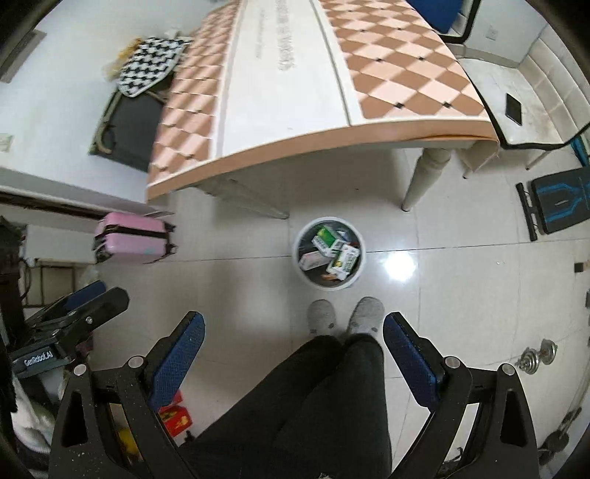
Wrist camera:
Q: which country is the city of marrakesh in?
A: morocco
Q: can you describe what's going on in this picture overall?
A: it's a wide, fisheye-style view looking down at a room with a shiny pale tiled floor, where someone in dark pants and grey shoes is facing a table with a diamond-patterned top. a round bin with some boxes in it sits on the floor in front of them, with a pink case off to the left and a white padded seat to the right. two black gripper fingers with blue pads come in from the bottom.
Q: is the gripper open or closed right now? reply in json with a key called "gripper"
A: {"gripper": "open"}
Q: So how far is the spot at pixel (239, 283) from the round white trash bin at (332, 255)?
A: 571 millimetres
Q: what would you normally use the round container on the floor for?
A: it's normally used for holding trash.
